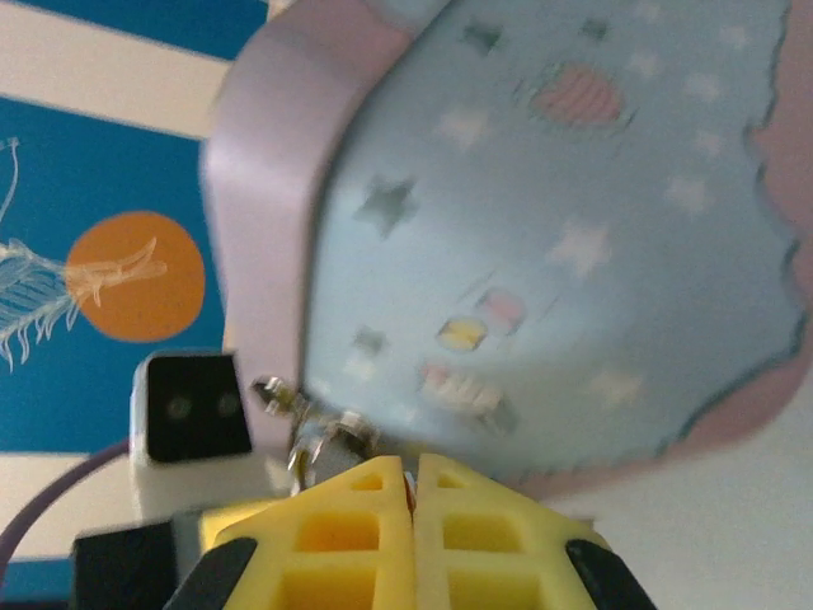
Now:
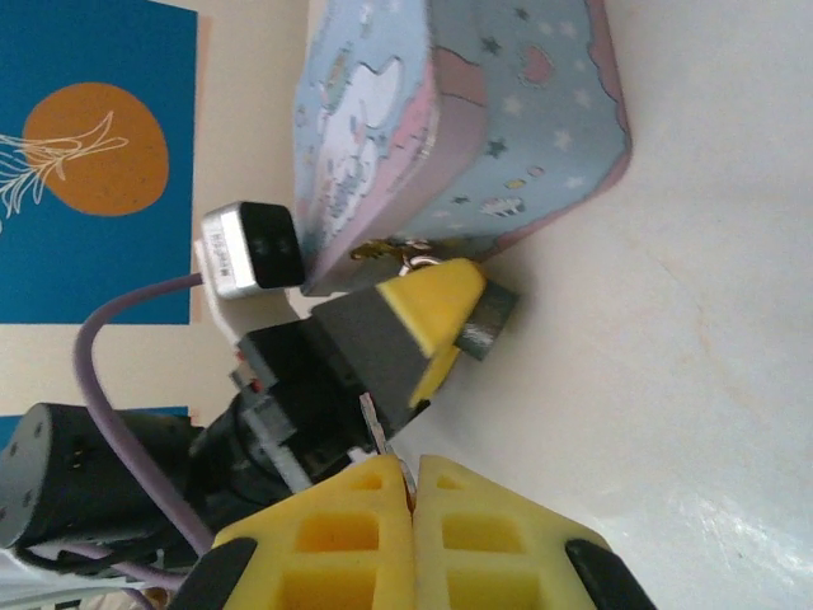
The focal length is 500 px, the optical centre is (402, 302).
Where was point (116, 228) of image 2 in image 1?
[144, 354]
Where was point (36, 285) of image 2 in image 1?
[52, 413]
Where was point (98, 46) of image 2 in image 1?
[152, 179]
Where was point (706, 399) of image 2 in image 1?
out of view
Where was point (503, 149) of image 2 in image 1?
moved
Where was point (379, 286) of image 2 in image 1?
hidden
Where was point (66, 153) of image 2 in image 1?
[105, 279]
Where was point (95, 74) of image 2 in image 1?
[145, 204]
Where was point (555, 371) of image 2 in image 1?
out of view
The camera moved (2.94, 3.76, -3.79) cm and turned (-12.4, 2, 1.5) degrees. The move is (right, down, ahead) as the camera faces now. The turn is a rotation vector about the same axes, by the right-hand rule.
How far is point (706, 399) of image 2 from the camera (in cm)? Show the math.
Match in image 1: out of view, so can't triangulate
Estimated depth ≈ 13.8 cm
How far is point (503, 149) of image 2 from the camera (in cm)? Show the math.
Match in image 1: it moved, so can't triangulate
Estimated depth ≈ 14.7 cm
